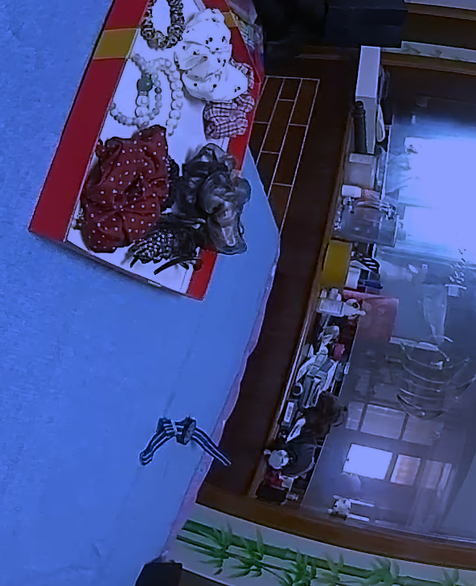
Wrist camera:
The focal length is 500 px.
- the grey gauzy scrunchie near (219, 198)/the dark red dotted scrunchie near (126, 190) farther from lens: the grey gauzy scrunchie
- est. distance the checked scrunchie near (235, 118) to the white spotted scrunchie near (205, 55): 10.7cm
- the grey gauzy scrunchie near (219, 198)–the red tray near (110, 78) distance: 16.5cm
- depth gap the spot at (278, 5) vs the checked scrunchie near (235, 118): 62.8cm
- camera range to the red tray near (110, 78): 28.7cm
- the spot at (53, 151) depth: 29.0cm
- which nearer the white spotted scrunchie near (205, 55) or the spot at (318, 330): the white spotted scrunchie near (205, 55)
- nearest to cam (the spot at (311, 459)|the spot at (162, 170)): the spot at (162, 170)
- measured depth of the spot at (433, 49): 142.1cm
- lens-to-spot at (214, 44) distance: 39.8cm
